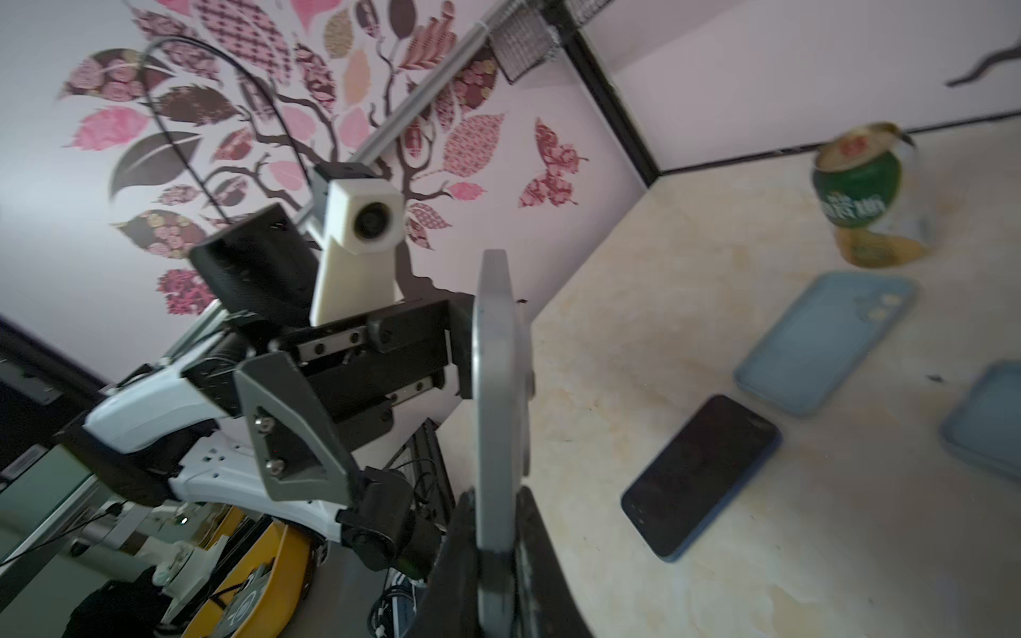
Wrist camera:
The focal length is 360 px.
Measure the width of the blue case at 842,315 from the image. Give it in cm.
8.0
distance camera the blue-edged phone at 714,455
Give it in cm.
32.3
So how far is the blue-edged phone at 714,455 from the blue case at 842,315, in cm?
17.3
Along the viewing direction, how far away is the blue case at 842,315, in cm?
33.4
